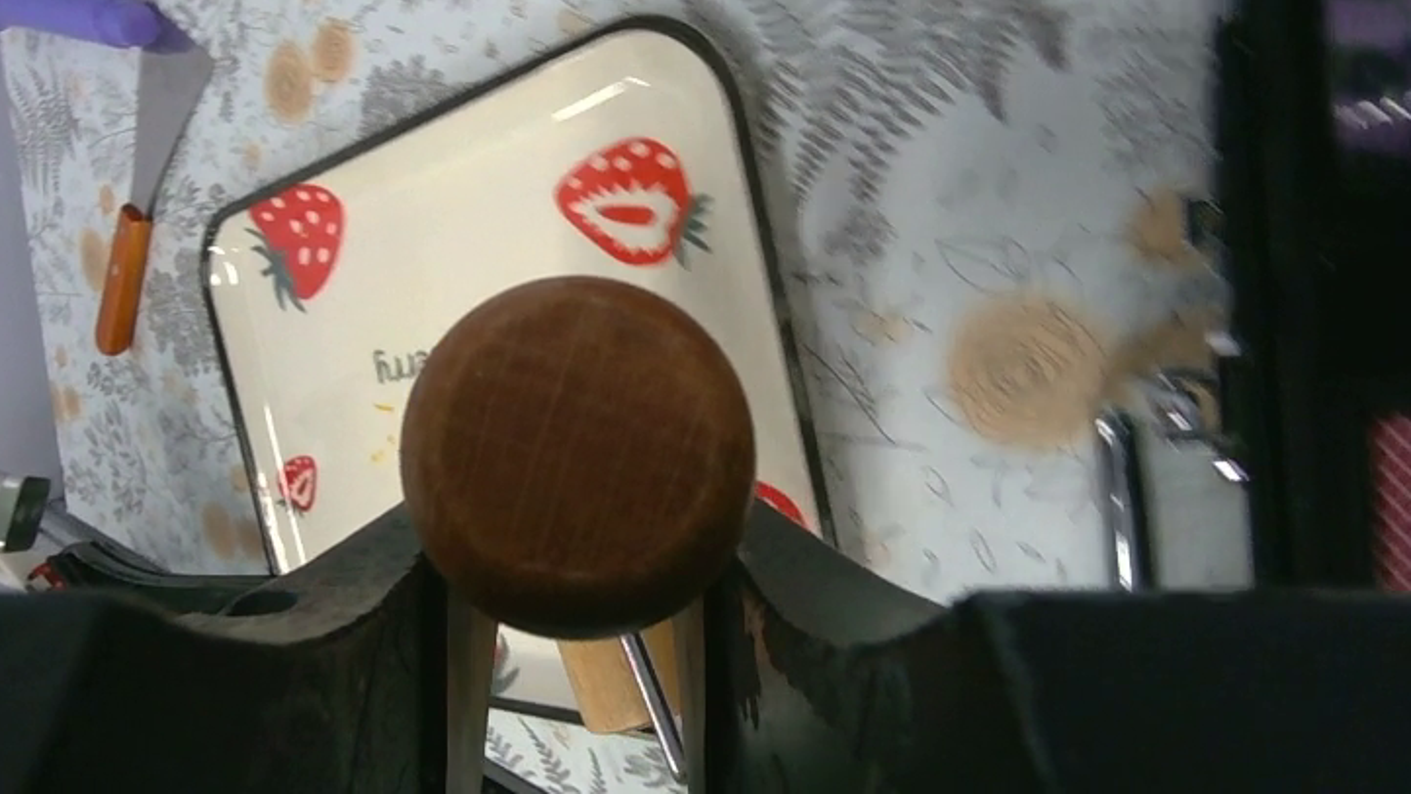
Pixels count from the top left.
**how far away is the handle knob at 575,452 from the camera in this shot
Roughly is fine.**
~80 mm

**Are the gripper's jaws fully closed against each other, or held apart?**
The jaws are held apart, with a rounded brown object between them.

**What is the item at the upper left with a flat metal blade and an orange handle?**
It looks like a scraper or spatula.

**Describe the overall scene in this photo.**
A dark gripper reaches in from the bottom with a round brown wooden piece at its jaws, above a cream, dark-rimmed tray decorated with red strawberries. The tray sits on a pale surface patterned with ferns and tan circles. A metal-bladed tool with an orange handle lies at the upper left, and dark items line the right side.

